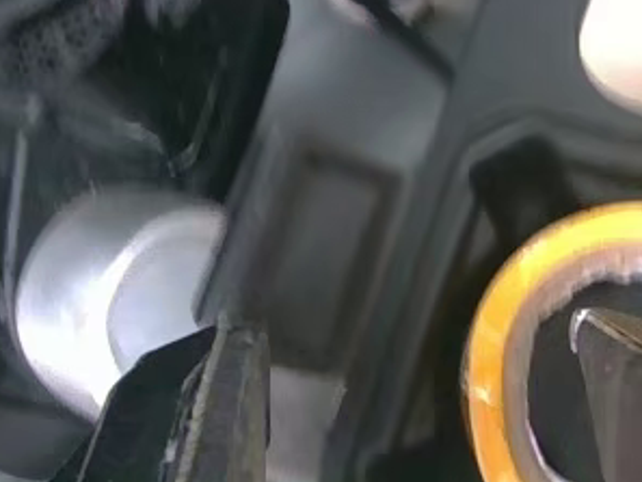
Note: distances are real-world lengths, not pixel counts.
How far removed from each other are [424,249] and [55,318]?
0.725 feet

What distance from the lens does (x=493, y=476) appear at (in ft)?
0.37

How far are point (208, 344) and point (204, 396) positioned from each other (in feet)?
0.04

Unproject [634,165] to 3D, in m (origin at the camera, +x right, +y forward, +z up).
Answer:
(0.046, 0.122, 0.011)

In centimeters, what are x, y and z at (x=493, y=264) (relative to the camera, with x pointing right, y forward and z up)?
(2.6, 12.4, -0.4)

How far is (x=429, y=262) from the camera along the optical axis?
121 millimetres

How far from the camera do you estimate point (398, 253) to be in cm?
12.2

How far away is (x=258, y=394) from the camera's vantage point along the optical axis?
87 mm

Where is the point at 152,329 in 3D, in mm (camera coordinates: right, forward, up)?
(-54, 275, -29)

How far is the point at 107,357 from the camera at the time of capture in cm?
28.1

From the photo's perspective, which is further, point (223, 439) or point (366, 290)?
point (366, 290)

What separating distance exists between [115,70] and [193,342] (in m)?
0.23

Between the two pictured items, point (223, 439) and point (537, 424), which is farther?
point (537, 424)

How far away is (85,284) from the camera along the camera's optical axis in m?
0.30

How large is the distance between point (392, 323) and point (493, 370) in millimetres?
16

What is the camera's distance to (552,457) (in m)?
0.12

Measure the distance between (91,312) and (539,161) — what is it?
0.667 ft

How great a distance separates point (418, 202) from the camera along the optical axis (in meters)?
0.12

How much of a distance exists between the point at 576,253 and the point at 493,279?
0.01 metres

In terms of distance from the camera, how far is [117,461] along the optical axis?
0.07 m
